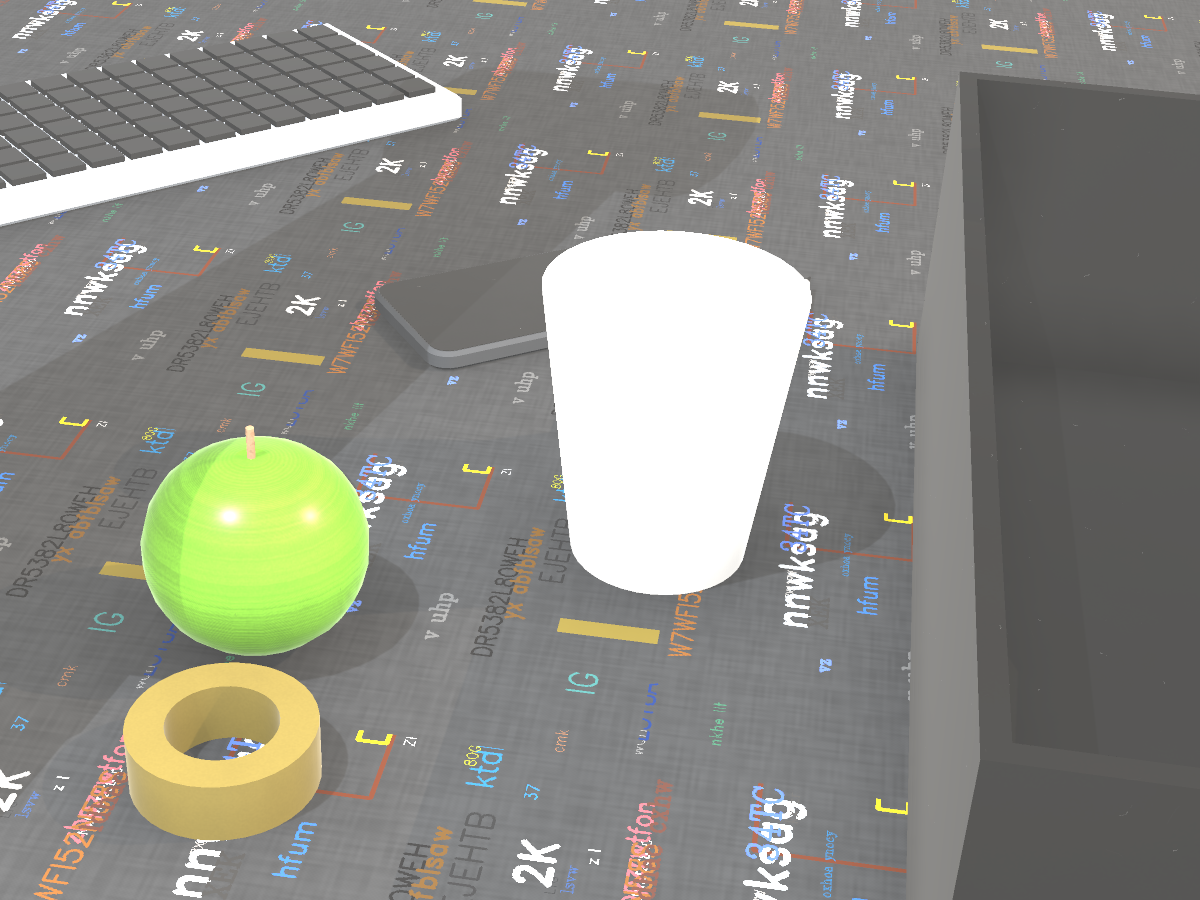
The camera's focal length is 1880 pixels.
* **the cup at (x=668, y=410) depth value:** 22.4 in
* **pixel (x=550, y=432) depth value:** 27.6 in
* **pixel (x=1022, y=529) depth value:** 25.8 in
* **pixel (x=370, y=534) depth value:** 25.2 in
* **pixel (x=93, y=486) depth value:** 25.8 in
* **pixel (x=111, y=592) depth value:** 23.8 in
